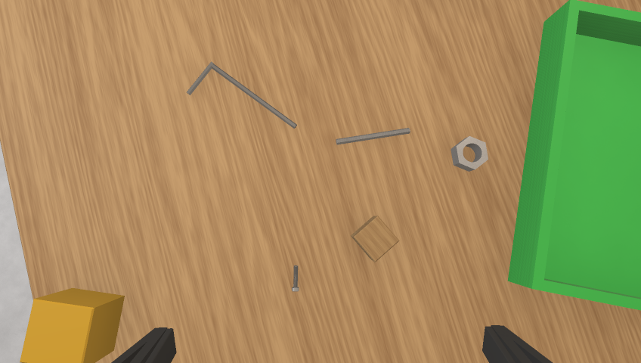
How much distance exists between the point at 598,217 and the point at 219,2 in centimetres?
29.3

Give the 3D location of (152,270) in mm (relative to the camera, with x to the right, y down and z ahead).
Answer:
(-108, 57, 237)

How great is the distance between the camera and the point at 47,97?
0.813 feet

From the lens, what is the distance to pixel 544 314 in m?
0.237

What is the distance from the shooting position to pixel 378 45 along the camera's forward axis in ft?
0.835

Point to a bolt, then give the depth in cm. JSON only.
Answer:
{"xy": [295, 280], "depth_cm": 23.4}

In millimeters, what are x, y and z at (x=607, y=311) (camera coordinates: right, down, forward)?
(186, 84, 238)

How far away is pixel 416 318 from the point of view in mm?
236

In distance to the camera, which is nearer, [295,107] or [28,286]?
[295,107]

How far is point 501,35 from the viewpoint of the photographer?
0.842 ft

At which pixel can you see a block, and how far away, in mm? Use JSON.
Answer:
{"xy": [72, 327], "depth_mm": 200}

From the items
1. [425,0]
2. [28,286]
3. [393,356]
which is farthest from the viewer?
[28,286]

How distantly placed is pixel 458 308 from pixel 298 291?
103mm

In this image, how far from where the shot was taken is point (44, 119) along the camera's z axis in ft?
0.808

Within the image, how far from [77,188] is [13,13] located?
0.131 meters

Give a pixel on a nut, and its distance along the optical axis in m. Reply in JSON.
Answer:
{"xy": [477, 149], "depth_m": 0.242}

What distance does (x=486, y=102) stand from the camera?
25.1 cm

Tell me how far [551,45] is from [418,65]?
0.086 metres

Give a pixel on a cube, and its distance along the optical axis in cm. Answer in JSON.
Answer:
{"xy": [375, 238], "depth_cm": 22.1}

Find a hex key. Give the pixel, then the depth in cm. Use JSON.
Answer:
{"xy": [241, 88], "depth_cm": 24.7}

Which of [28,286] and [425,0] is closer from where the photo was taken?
[425,0]

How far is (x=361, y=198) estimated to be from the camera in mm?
244
